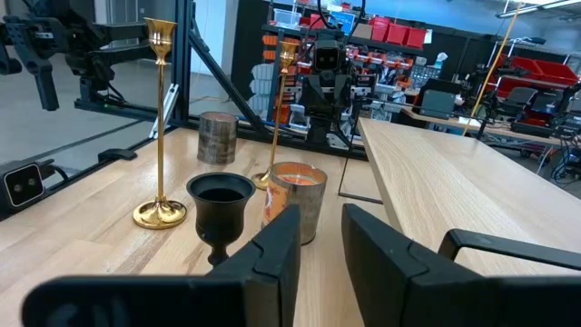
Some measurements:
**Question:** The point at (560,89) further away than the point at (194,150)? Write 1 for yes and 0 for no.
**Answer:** 1

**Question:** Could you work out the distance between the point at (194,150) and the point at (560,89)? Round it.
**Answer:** 158 inches

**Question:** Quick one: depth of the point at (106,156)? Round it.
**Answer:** 22 inches

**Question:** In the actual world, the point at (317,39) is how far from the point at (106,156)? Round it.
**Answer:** 19 inches

